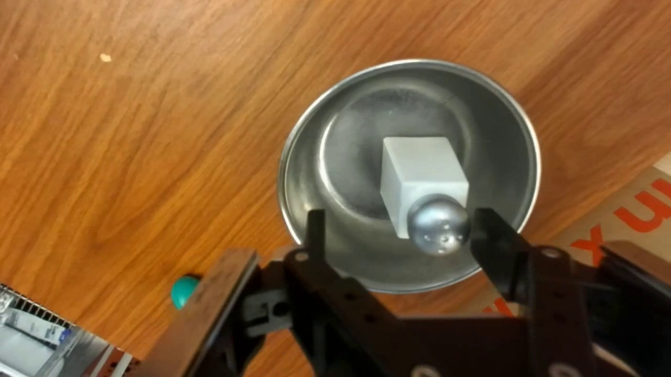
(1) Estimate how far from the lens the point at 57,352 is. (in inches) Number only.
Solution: 45.8
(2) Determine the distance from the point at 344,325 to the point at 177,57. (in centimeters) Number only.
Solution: 17.4
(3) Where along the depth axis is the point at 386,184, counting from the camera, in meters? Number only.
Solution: 0.203
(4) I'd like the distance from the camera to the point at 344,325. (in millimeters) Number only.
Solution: 85
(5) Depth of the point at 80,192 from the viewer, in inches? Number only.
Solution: 9.3
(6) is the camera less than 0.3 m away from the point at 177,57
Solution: yes
